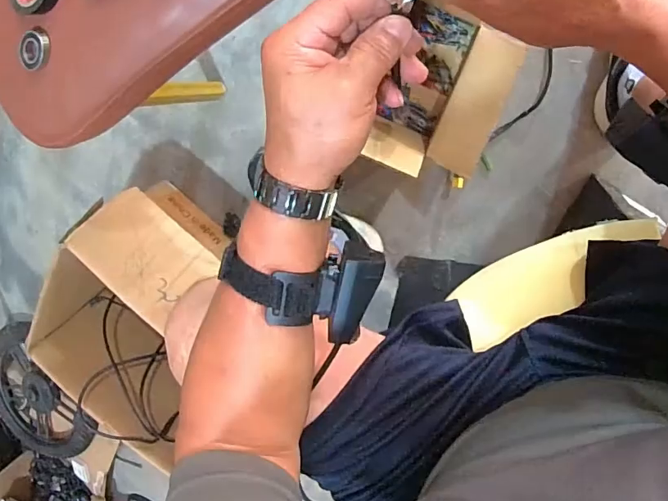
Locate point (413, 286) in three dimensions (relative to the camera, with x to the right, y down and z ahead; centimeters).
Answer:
(11.9, 5.5, 75.5)

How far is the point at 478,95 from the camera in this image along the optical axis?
583mm

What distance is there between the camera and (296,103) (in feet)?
0.864

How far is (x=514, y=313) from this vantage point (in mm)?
522

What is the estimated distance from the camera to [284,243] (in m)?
0.303

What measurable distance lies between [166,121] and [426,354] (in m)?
0.607

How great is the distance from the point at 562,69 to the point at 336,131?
55.6cm

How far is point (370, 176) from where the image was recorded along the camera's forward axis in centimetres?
79.9

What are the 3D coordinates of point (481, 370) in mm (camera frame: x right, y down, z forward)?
(138, 119, 461)

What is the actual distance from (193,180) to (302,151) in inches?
25.63

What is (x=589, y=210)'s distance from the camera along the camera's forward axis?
2.490ft

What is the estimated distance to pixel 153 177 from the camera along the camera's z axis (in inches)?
35.38

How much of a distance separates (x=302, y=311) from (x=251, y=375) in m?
0.056

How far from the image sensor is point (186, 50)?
341 mm

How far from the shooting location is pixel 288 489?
0.315m

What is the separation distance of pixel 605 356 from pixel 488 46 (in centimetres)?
38.6

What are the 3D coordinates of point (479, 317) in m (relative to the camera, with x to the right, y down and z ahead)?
(0.157, 0.076, 0.534)
